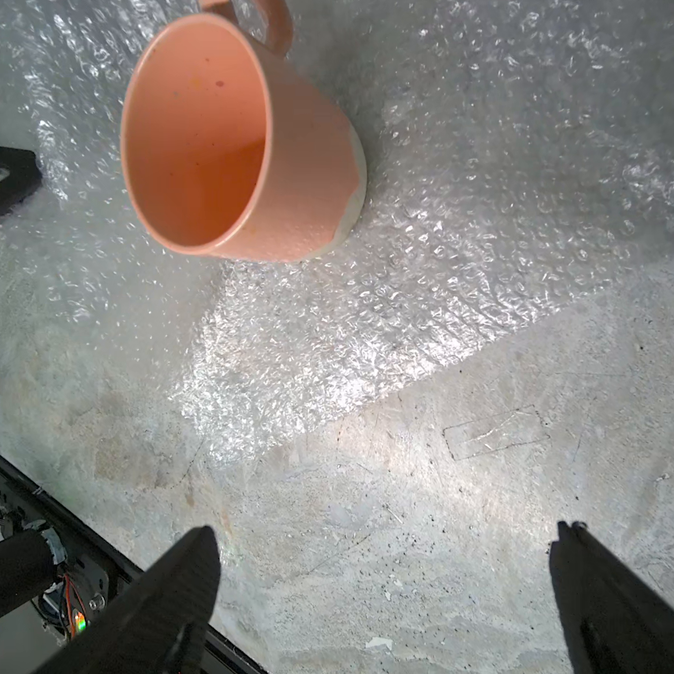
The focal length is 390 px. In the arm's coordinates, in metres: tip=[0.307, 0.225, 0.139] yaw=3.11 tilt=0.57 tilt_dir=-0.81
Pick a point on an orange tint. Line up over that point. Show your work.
Orange tint: pixel (195, 111)
Spot straight below the gripper: (479, 407)
Gap right in the picture ≈ -0.127 m
Gap up in the picture ≈ 0.141 m
Picture right, in the arm's axes = (cos(yaw), sin(yaw)) = (cos(3.11), sin(3.11)) = (-1.000, 0.032)
Picture up, in the arm's axes = (-sin(yaw), cos(yaw)) = (-0.032, -1.000)
Move = gap right × picture right + gap up × picture up = -0.127 × (-1.000, 0.032) + 0.141 × (-0.032, -1.000) = (0.122, -0.145) m
Target = tip + move = (0.307, 0.225) + (0.122, -0.145) = (0.429, 0.080) m
Length of the move = √(0.122² + (-0.145)²) = 0.189 m
Already lined up (within 0.02 m)? 0.189 ≥ 0.02, so no
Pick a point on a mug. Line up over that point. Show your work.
Mug: pixel (203, 164)
Spot straight below the gripper: (479, 407)
Gap right in the picture ≈ -0.133 m
Gap up in the picture ≈ 0.121 m
Picture right, in the arm's axes = (cos(yaw), sin(yaw)) = (cos(3.11), sin(3.11)) = (-1.000, 0.032)
Picture up, in the arm's axes = (-sin(yaw), cos(yaw)) = (-0.032, -1.000)
Move = gap right × picture right + gap up × picture up = -0.133 × (-1.000, 0.032) + 0.121 × (-0.032, -1.000) = (0.129, -0.125) m
Target = tip + move = (0.307, 0.225) + (0.129, -0.125) = (0.436, 0.100) m
Length of the move = √(0.129² + (-0.125)²) = 0.180 m
Already lined up (within 0.02 m)? 0.180 ≥ 0.02, so no
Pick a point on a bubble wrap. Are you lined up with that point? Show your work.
Bubble wrap: pixel (580, 127)
Spot straight below the gripper: (479, 407)
Gap right in the picture ≈ 0.045 m
Gap up in the picture ≈ 0.134 m
Picture right, in the arm's axes = (cos(yaw), sin(yaw)) = (cos(3.11), sin(3.11)) = (-1.000, 0.032)
Picture up, in the arm's axes = (-sin(yaw), cos(yaw)) = (-0.032, -1.000)
Move = gap right × picture right + gap up × picture up = 0.045 × (-1.000, 0.032) + 0.134 × (-0.032, -1.000) = (-0.049, -0.133) m
Target = tip + move = (0.307, 0.225) + (-0.049, -0.133) = (0.258, 0.092) m
Length of the move = √((-0.049)² + (-0.133)²) = 0.142 m
Lined up (within 0.02 m)? 0.142 ≥ 0.02, so no
